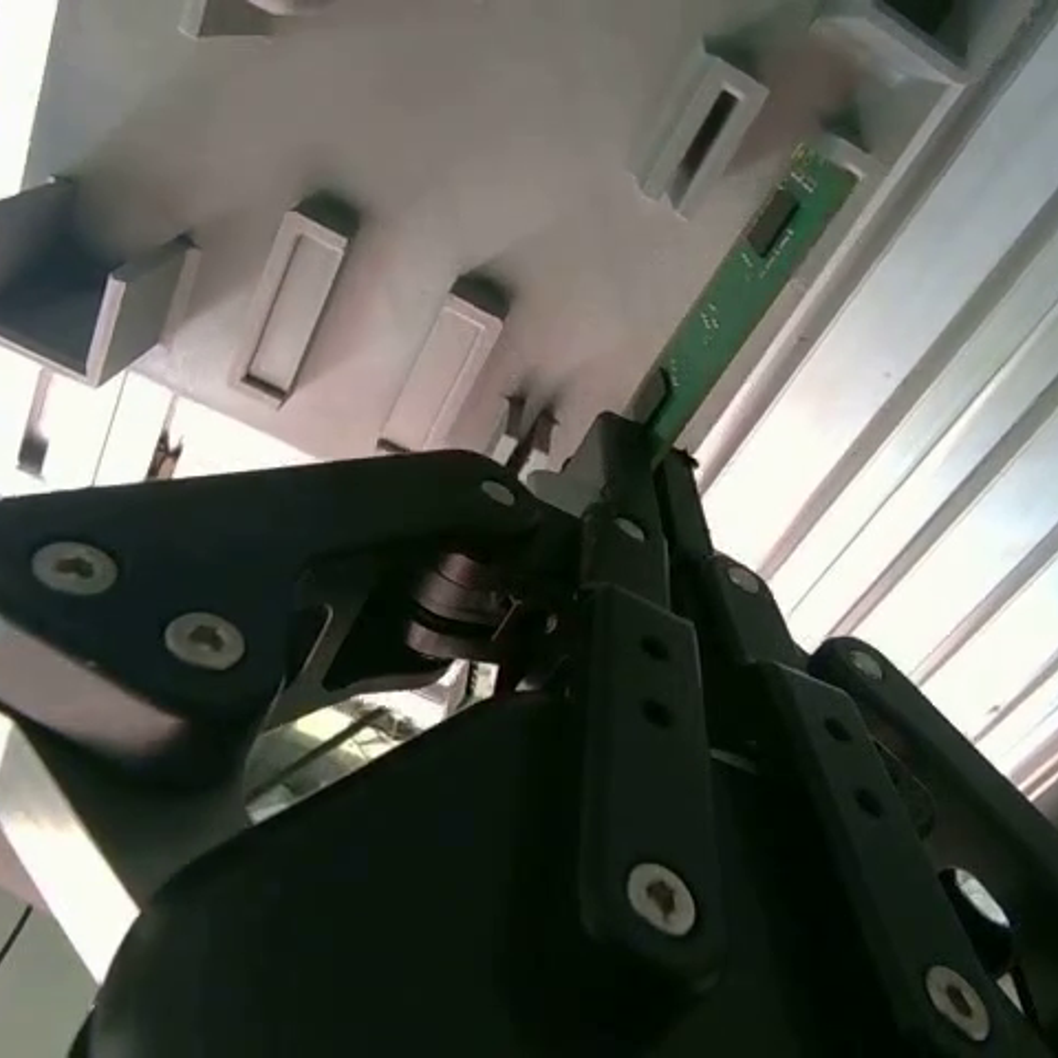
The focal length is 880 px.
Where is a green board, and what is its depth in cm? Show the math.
Position in the image: (787, 225)
Endpoints: (652, 429), (830, 161)
Size in the image = √((830 − 652)² + (429 − 161)²) = 322 px
Real size ≈ 5.8 cm
Distance from the camera = focal length × real size ÷ size in the image = 880 × 5.8 ÷ 322 = 15.9 cm
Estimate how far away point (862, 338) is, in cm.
26.4
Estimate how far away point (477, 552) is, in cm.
11.1
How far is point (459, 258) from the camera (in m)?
0.247
